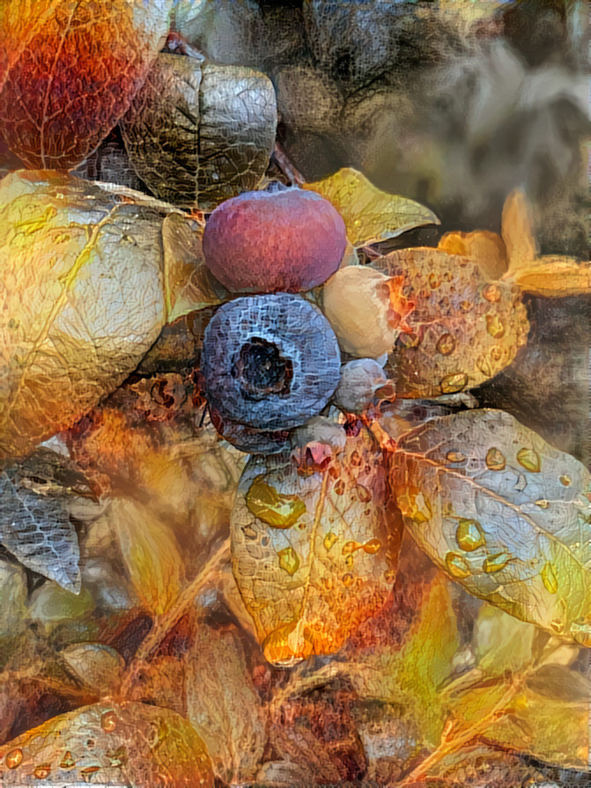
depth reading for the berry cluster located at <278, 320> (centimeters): 6.4
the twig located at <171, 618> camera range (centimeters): 7.7
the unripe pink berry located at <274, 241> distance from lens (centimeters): 6.6
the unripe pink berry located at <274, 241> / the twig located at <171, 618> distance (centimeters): 4.2
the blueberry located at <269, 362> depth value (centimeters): 6.4
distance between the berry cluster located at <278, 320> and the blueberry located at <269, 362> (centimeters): 0.4
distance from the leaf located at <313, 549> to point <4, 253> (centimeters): 4.3
